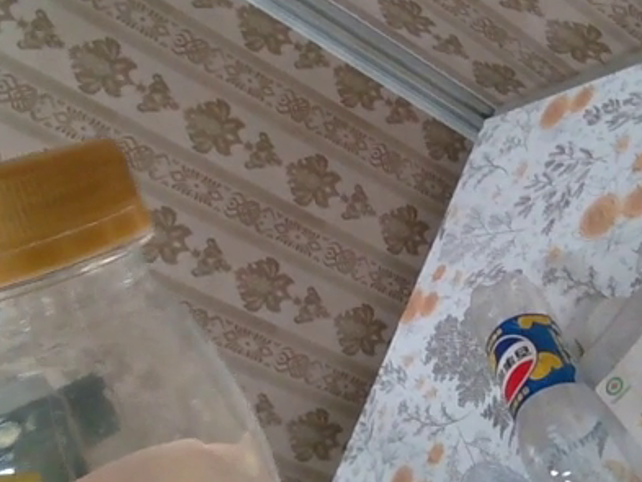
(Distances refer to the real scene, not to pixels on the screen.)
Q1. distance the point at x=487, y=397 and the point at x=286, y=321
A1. I'd say 30.8 cm.

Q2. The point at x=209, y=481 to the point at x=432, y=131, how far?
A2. Somewhere around 77.4 cm.

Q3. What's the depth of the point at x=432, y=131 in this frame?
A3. About 84.6 cm.

